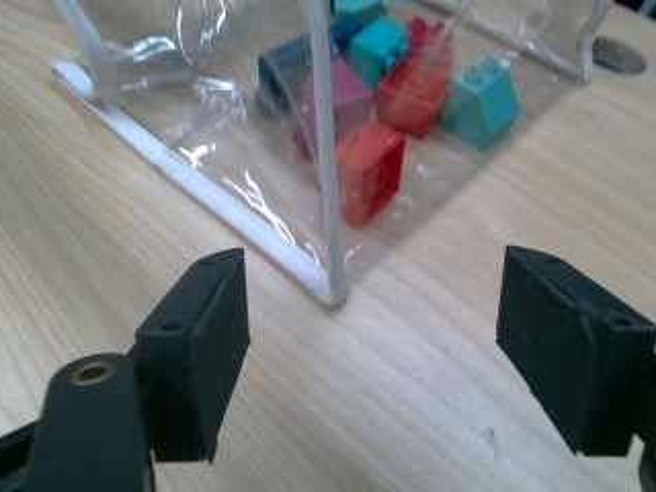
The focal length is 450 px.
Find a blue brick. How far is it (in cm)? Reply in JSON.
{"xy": [480, 105], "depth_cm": 22.4}
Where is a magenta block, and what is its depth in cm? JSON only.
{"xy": [351, 93], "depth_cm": 21.7}
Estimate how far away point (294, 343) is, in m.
0.164
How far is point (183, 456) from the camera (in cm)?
6.7
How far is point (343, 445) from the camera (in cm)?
14.6
